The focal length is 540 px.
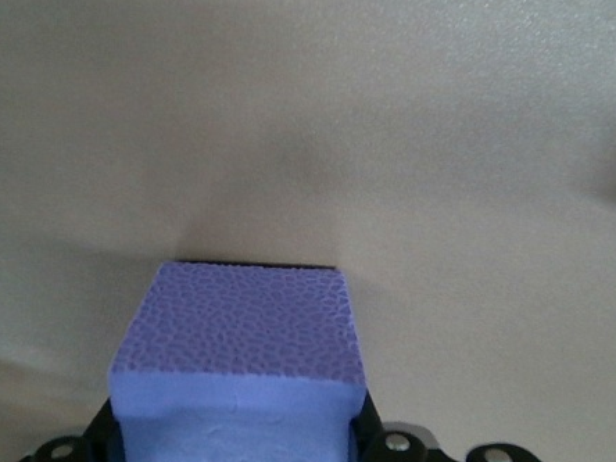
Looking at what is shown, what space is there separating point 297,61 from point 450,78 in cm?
4.6

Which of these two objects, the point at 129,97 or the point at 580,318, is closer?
the point at 129,97

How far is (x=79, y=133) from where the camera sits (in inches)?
6.39

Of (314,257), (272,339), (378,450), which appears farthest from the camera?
(314,257)

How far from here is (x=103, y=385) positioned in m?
0.20

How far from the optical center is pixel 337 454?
13.0 centimetres

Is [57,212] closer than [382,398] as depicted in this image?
Yes

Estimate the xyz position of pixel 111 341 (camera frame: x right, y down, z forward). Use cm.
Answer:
(-7.0, 3.9, 19.0)

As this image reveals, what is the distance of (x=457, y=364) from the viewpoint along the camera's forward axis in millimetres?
198

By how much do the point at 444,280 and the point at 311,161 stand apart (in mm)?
61

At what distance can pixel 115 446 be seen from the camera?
126 mm

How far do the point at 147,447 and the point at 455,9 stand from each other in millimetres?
142

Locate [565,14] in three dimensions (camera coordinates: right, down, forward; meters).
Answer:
(0.074, -0.062, 0.154)

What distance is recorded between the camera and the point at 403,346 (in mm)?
194

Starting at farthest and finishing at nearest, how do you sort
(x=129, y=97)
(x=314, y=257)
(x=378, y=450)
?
(x=314, y=257) → (x=129, y=97) → (x=378, y=450)

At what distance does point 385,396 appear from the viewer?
20.2 cm

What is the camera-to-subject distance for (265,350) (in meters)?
0.13

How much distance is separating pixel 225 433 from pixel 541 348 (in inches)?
4.86

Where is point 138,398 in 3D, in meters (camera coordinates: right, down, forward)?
(-0.039, 0.038, 0.122)

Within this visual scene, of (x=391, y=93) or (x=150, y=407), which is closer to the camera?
(x=150, y=407)

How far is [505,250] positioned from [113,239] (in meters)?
0.13

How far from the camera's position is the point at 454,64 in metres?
0.16

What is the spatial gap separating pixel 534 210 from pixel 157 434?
13.1 cm
